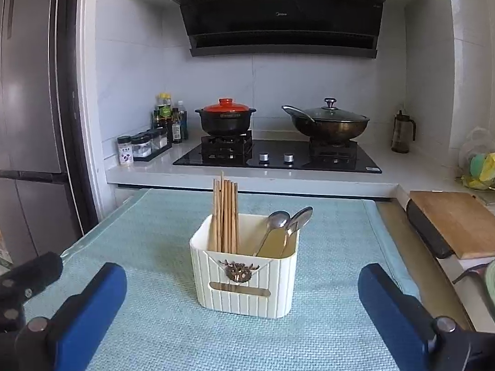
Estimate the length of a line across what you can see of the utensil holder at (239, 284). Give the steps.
Real size ≈ 15.5 cm
Edge pixels: (191, 259), (295, 269)
Apparent size = sqrt((295 - 191)^2 + (269 - 259)^2) = 104 px
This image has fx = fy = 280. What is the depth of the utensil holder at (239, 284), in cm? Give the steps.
Depth = focal length * real size / apparent size = 280 * 15.5 / 104 = 41.7 cm
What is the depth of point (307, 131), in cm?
104.2
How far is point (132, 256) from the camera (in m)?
0.58
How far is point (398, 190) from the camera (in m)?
0.78
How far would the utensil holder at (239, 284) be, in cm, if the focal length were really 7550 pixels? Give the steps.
Depth = focal length * real size / apparent size = 7550 * 15.5 / 104 = 1125.2 cm
